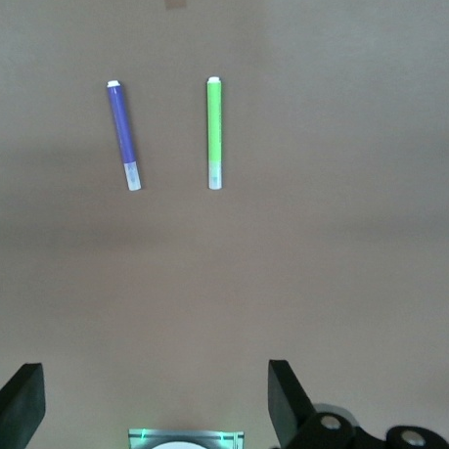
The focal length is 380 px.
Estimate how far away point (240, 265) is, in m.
0.521
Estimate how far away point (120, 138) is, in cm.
46.4
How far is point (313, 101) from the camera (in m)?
0.444
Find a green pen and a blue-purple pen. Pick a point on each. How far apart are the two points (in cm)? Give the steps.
Green pen: pixel (214, 86), depth ≈ 43.7 cm
Blue-purple pen: pixel (114, 91), depth ≈ 44.4 cm
Difference across the image ≈ 11.6 cm
Depth difference = 44.4 - 43.7 = 0.7 cm
Total distance = √(difference across the image² + depth difference²) = √(11.6² + 0.7²) = 11.6 cm
